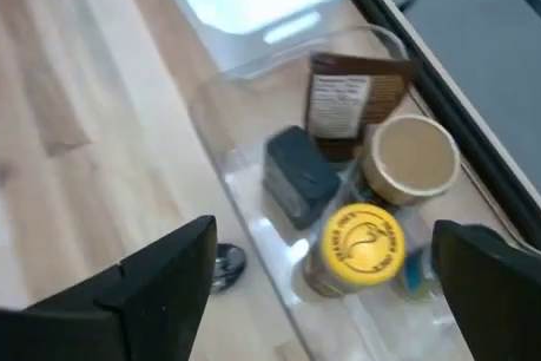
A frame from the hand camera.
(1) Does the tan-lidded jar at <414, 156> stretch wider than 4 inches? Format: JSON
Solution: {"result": false}
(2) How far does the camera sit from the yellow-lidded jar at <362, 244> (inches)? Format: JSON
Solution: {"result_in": 8.8}
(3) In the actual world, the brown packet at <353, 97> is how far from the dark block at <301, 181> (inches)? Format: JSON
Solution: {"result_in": 3.0}
